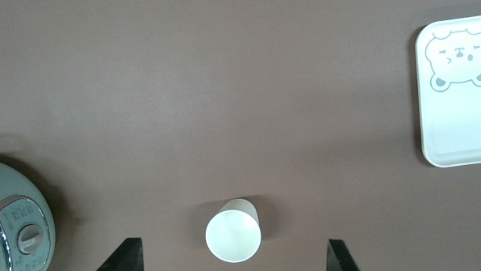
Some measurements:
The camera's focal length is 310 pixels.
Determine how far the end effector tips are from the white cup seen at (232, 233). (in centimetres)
roughly 28.9cm
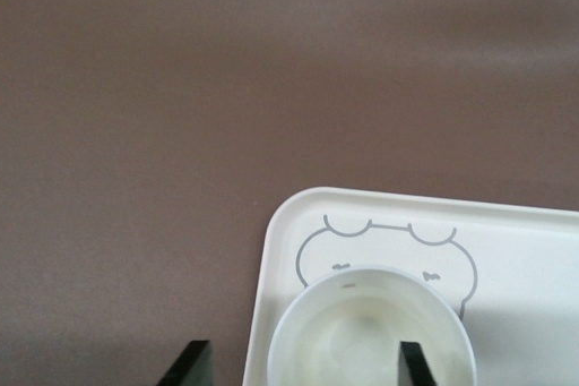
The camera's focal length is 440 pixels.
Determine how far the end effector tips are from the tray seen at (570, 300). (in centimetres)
roughly 16.3cm
